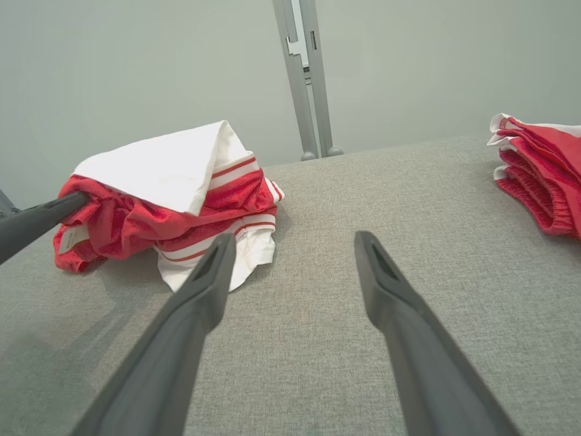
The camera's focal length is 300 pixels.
* **depth to the spot at (174, 36):** 62.8 centimetres
* **farther from camera (the spot at (341, 363) vs the spot at (458, 264)):** the spot at (458, 264)
* **range to the spot at (306, 419):** 17.8 centimetres
